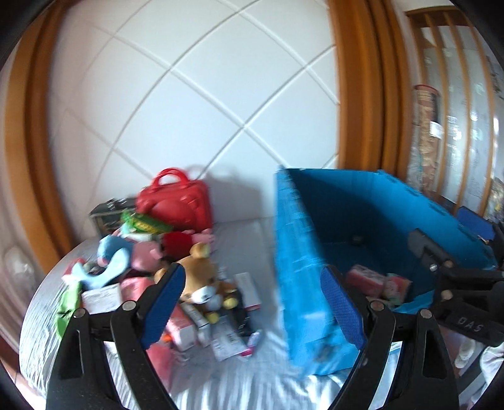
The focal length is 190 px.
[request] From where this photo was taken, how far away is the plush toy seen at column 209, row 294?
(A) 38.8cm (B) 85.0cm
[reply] A
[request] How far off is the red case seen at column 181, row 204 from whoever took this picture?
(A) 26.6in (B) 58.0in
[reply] A
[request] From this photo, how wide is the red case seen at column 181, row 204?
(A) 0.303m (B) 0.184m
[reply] B
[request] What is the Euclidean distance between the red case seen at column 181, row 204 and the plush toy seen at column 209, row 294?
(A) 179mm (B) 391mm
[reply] B
